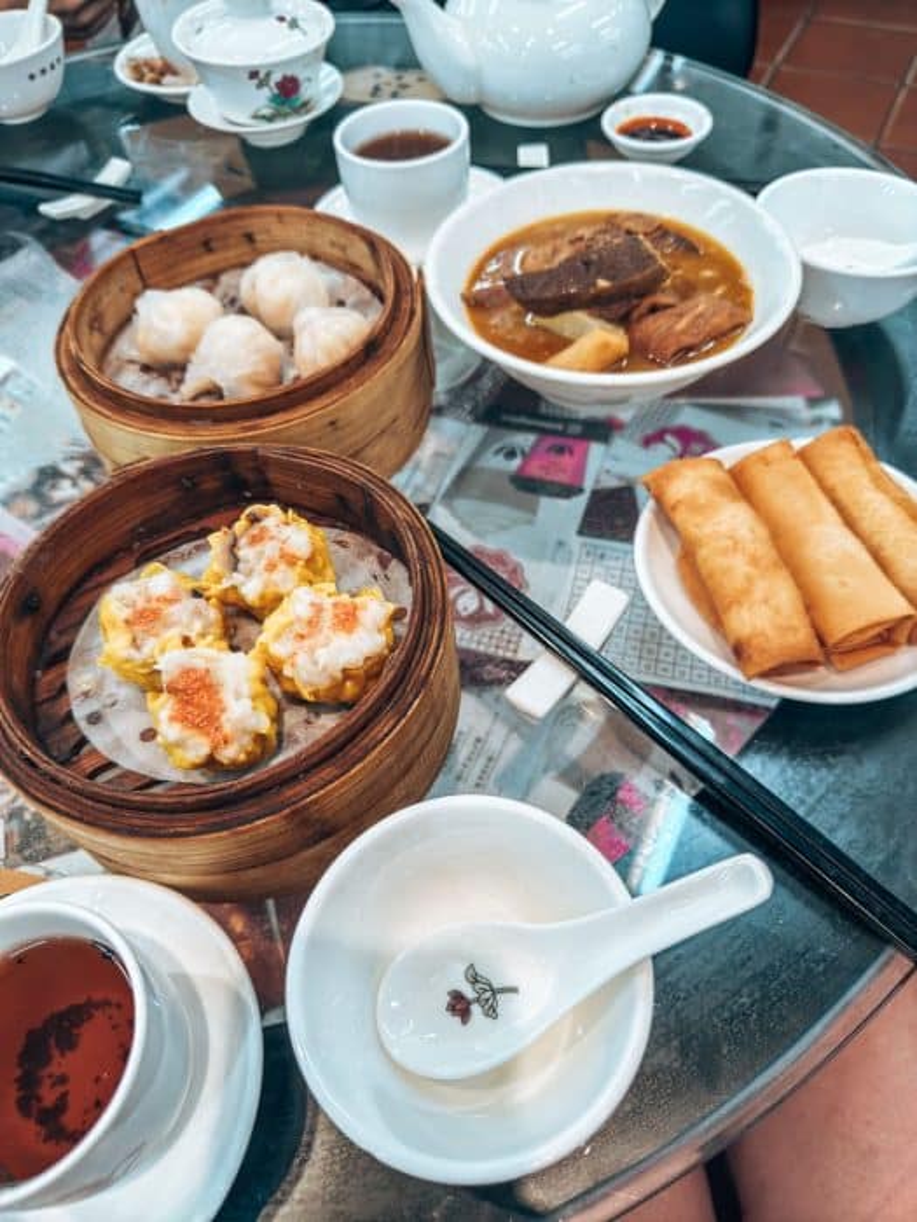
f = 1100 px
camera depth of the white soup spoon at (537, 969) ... 33.5 cm
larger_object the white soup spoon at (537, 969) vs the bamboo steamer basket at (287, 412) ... The bamboo steamer basket
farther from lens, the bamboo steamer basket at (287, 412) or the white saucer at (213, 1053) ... The bamboo steamer basket
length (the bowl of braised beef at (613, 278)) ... 16.8 cm
